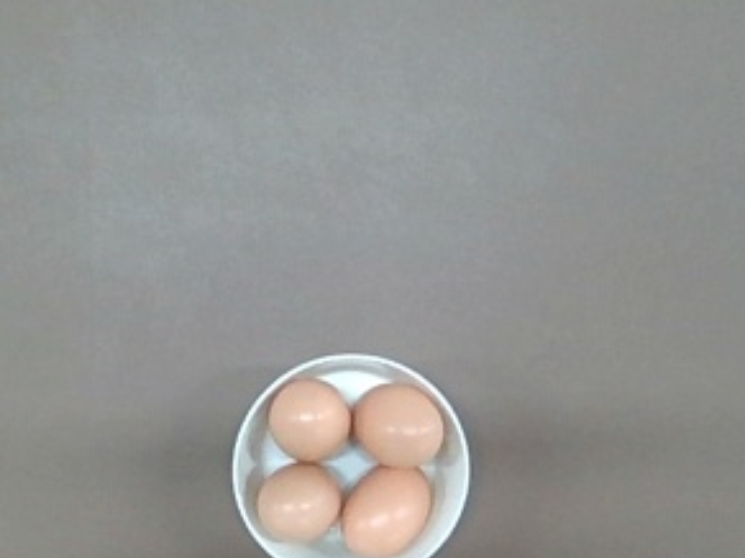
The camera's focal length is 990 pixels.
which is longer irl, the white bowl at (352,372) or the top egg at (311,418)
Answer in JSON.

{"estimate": "white bowl"}

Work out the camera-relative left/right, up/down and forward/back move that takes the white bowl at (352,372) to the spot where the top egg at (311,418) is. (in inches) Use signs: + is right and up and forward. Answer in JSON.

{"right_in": -0.9, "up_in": -1.0, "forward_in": -1.2}

